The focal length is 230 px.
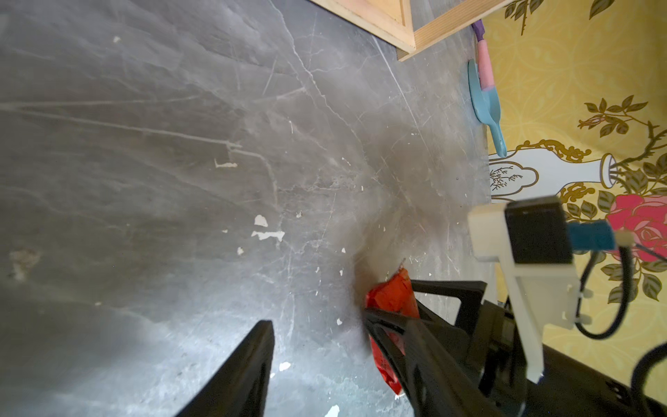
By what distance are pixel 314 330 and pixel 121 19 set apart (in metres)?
0.209

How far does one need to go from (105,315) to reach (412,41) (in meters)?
0.337

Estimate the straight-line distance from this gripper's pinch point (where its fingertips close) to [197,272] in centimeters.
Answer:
8.4

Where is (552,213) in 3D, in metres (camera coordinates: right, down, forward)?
(0.113, 0.005, 0.121)

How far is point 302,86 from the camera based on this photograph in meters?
0.185

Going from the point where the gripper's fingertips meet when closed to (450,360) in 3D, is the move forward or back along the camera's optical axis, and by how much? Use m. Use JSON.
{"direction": "back", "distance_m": 0.023}

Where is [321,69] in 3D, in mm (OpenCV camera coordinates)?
(-12, -107, 201)

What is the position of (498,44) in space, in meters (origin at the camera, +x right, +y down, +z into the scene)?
(0.425, -0.383, 0.603)

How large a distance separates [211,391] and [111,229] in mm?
89

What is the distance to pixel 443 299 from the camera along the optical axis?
0.350m

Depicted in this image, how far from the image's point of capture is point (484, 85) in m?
0.509

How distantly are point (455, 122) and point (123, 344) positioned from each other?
19.29 inches

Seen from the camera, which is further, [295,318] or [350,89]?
[350,89]

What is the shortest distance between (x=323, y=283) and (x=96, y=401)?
13.1 centimetres

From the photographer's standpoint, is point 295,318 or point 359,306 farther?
point 359,306

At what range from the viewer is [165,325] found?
11.8cm

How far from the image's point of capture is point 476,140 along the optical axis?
509 mm

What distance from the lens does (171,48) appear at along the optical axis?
12.5 cm

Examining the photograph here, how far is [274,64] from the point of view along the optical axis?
0.552ft

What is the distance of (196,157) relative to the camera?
0.429ft

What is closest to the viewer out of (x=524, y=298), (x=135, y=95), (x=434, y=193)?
(x=135, y=95)

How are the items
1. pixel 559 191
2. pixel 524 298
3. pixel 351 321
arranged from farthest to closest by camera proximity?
pixel 559 191 > pixel 351 321 > pixel 524 298

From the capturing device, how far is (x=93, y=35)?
104mm

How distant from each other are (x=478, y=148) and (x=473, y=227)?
0.457 metres

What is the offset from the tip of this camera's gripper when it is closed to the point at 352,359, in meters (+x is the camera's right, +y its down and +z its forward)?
(0.015, 0.082, 0.114)

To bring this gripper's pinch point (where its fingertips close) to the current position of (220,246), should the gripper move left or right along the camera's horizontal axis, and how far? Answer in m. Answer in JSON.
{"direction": "left", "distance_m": 0.068}

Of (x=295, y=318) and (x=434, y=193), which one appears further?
(x=434, y=193)
